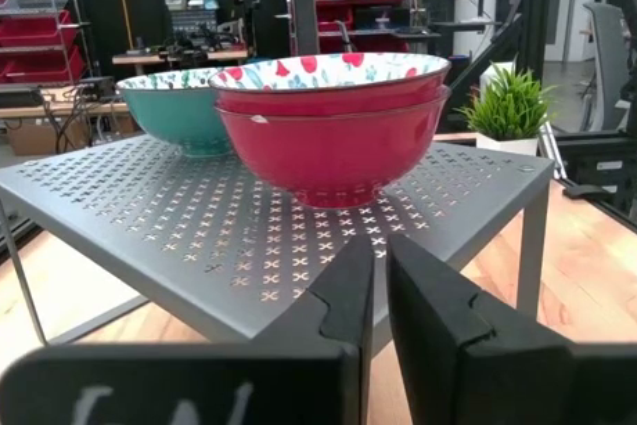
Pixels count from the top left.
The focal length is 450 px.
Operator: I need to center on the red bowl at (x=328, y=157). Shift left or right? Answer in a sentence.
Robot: The red bowl at (x=328, y=157) is positioned to the gripper's left.
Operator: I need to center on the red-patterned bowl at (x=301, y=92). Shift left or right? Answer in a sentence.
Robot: The red-patterned bowl at (x=301, y=92) is positioned to the gripper's left.
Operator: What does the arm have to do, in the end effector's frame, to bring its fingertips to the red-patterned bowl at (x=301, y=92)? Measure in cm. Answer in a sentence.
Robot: It's 2.6cm to the left, 2.8cm up and 8.0cm forward in the gripper's frame.
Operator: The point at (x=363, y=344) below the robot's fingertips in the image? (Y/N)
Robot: Y.
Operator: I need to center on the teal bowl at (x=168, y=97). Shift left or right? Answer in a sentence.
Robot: The teal bowl at (x=168, y=97) is positioned to the gripper's left.
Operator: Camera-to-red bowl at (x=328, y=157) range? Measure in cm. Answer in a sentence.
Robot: The estimated depth of the red bowl at (x=328, y=157) from the camera is 18.7cm.
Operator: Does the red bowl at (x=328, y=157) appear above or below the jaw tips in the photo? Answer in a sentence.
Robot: In the photo, the red bowl at (x=328, y=157) is above the jaw tips.
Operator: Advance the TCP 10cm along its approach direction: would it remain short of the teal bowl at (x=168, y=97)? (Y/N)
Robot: Y
